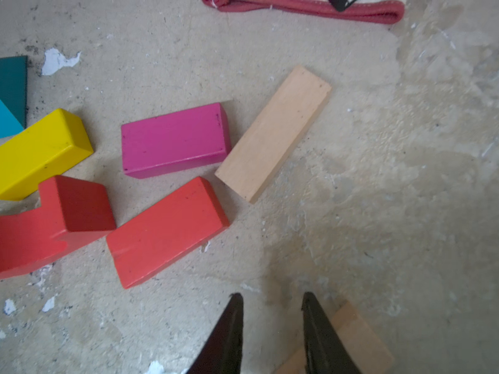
Tell me how far the end effector's fingertips are from the red block at x=185, y=218. [millimeters] Answer: ~59 mm.
For alignment with the tan plank at x=254, y=161, what lateral step should the arm take in millimeters? Answer: Left 8 mm.
How much up-down offset separates the yellow block at x=52, y=146 from the TCP's approach line in the tool frame in millimeters? Answer: Up 50 mm.
In the wrist image, what vertical offset does the tan plank at x=254, y=161 have from the end effector's pointing axis in millimeters? Answer: Up 47 mm.
Say whether the arm needs to shift left or right to align with the yellow block at x=52, y=146. Answer: Left.
Approach-axis distance from fingertips to the tan plank at x=254, y=161, please. [millimeters] Answer: ~46 mm.
